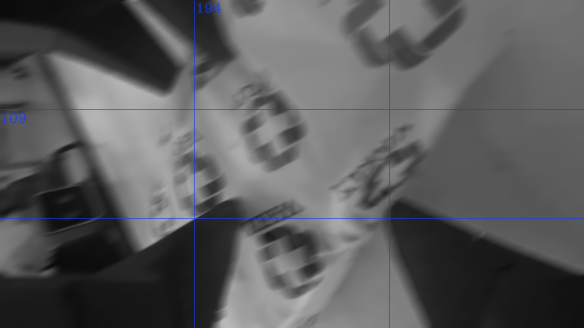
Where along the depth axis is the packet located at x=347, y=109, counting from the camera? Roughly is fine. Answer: Around 0.08 metres.
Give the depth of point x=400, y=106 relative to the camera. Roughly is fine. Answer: I'd estimate 0.08 metres.
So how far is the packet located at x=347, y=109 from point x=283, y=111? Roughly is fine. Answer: The distance is about 0.02 metres.
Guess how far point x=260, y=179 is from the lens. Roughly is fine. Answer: Roughly 0.10 metres.
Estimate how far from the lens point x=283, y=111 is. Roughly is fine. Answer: It's about 0.09 metres away.
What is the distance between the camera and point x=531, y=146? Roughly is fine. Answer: 0.08 metres or so.
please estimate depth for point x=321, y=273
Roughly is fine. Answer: About 0.10 metres from the camera.
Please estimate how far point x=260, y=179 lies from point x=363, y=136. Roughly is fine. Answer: I get 0.03 metres.
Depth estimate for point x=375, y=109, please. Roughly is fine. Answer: It's about 0.08 metres away.
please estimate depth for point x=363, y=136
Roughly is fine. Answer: Somewhere near 0.08 metres.
